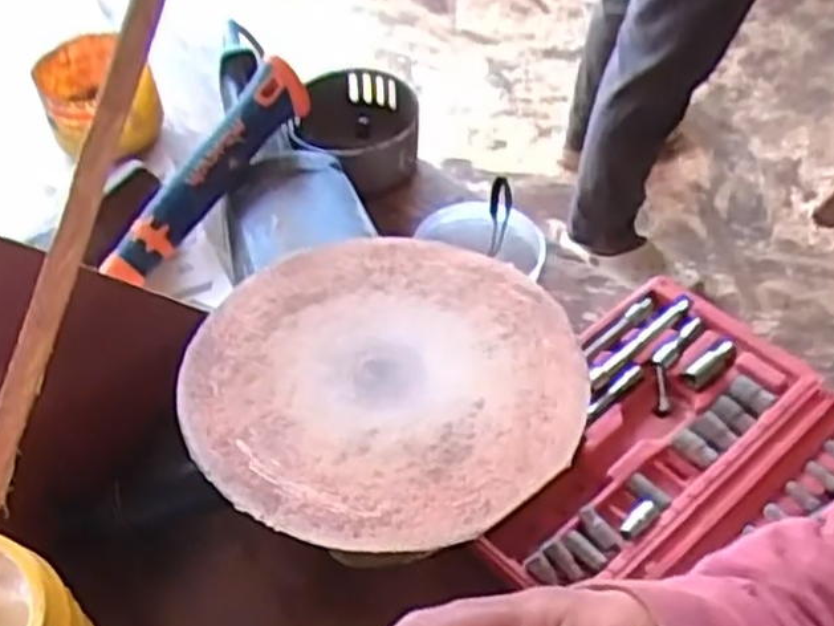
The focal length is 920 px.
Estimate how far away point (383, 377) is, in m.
0.408
